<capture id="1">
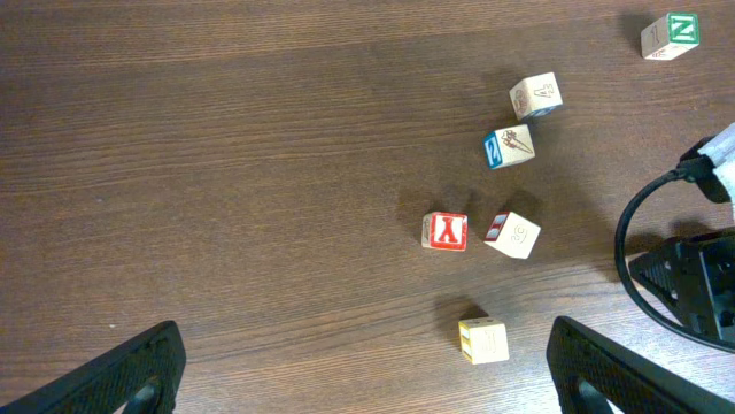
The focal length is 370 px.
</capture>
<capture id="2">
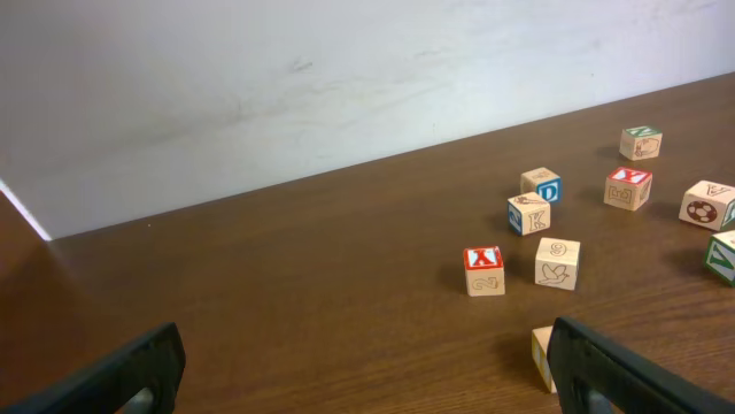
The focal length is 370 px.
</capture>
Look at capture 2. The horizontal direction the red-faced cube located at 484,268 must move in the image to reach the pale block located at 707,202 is right.
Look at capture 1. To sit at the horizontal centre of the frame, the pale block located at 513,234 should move left.
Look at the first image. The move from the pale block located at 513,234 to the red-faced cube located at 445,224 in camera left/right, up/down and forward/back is 6.0 cm to the left, 0.8 cm up and 0.4 cm back.
